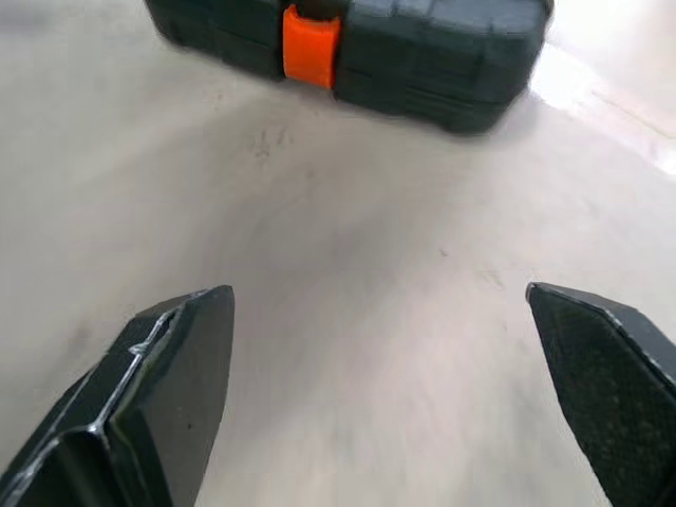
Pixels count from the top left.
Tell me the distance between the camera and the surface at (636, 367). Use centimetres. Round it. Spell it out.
Six centimetres
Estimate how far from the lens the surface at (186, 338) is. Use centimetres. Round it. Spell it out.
Seven centimetres
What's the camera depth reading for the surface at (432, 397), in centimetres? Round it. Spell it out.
Seventeen centimetres
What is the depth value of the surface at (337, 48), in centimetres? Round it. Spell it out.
Twenty-two centimetres
